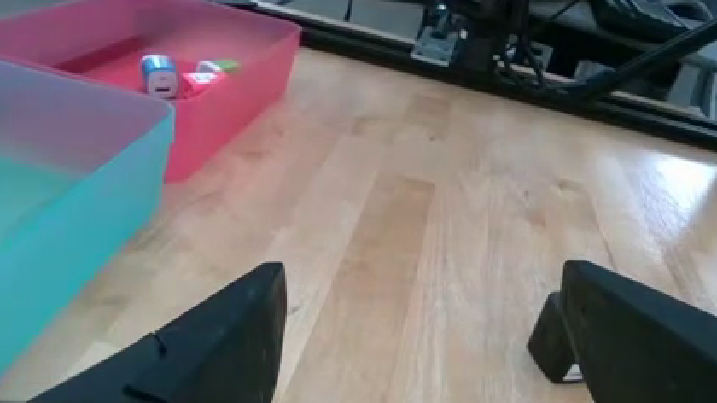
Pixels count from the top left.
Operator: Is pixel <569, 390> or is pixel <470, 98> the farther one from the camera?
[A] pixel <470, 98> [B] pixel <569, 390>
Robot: A
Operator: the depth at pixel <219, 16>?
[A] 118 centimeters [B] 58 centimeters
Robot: B
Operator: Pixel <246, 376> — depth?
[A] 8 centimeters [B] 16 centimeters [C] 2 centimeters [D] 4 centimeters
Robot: A
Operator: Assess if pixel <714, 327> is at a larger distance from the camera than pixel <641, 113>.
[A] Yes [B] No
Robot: B
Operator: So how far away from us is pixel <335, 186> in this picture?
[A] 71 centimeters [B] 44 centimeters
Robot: B
